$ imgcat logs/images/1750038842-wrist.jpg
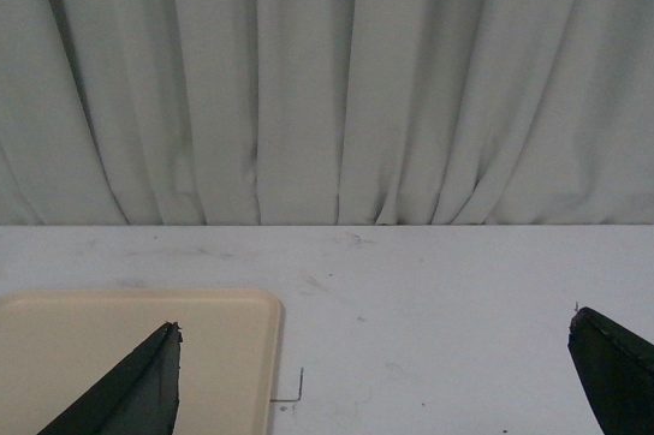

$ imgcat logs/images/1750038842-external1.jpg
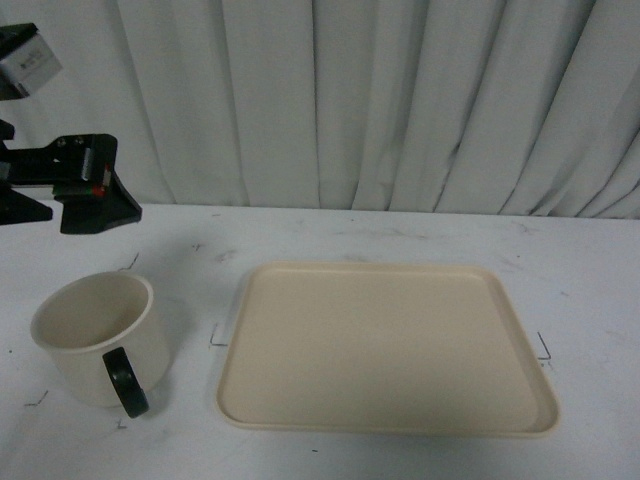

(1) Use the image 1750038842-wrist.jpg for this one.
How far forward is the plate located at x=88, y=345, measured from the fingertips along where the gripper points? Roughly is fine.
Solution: 0.25 m
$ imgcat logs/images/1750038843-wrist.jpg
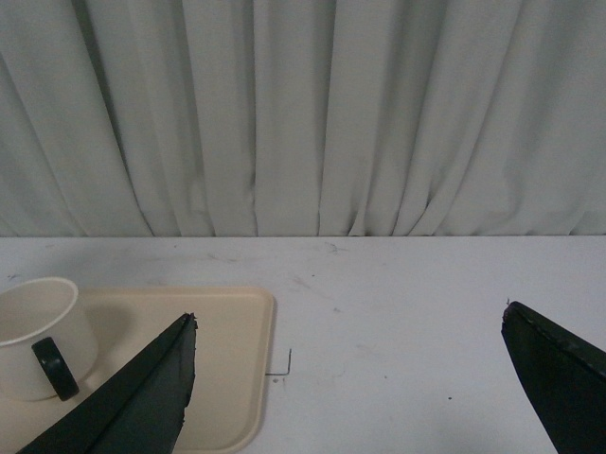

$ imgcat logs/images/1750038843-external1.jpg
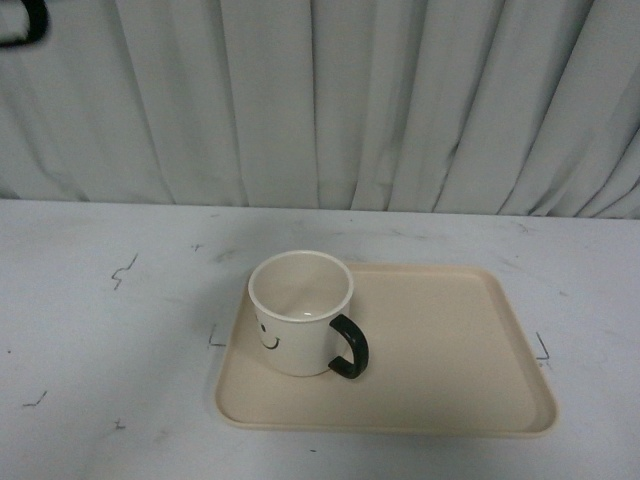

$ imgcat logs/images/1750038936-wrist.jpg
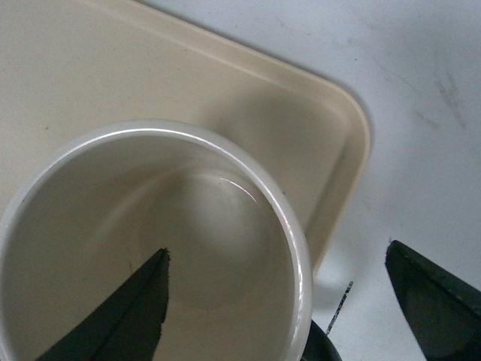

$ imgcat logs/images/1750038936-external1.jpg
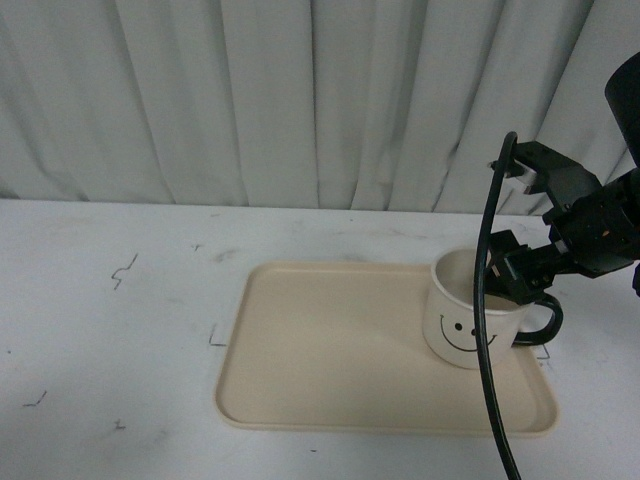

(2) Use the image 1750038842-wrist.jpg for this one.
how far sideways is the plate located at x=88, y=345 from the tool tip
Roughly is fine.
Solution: left by 0.23 m
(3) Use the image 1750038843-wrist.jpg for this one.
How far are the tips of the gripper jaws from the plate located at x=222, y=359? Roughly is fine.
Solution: 0.35 m
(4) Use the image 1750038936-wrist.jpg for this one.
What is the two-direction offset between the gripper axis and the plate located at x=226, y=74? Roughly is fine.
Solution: left by 0.02 m, then up by 0.04 m
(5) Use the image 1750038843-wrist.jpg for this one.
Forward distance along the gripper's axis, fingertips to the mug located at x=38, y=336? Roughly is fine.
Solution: 0.16 m
